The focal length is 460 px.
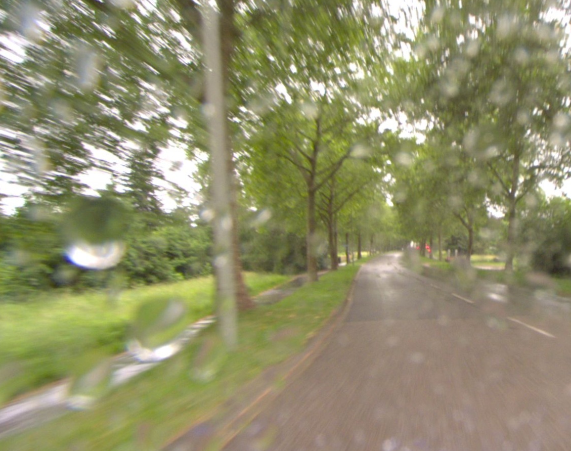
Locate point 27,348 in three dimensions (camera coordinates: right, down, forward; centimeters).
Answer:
(-702, 363, 1591)

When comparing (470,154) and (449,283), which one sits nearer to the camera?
(449,283)

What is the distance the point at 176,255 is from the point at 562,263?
35505 mm

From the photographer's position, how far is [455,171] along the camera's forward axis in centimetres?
3572

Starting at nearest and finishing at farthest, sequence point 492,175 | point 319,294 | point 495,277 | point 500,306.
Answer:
point 500,306
point 319,294
point 495,277
point 492,175

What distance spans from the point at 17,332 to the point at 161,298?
11.9 m

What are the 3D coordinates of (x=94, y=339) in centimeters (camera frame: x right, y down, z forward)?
(-594, 386, 1769)

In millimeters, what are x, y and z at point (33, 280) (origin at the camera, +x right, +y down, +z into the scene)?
(-13216, 3202, 30941)

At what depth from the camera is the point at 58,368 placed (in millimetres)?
14821

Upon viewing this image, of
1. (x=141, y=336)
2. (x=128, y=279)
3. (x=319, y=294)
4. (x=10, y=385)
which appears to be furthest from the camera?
(x=128, y=279)

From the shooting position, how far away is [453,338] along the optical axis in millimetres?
7945

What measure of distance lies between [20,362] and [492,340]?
13098 mm

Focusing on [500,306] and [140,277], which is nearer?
[500,306]

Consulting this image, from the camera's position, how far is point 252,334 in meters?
8.45

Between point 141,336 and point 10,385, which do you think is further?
point 141,336

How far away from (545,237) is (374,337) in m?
32.1

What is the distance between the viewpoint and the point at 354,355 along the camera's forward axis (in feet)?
24.4

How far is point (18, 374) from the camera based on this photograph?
1411 cm

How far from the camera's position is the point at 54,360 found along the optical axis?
1535 cm

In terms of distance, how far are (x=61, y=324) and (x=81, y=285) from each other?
1484 centimetres

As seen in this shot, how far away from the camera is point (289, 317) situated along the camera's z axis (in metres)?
10.3

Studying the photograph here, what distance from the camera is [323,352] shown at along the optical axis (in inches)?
310

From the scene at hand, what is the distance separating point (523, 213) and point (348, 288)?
26.4 metres
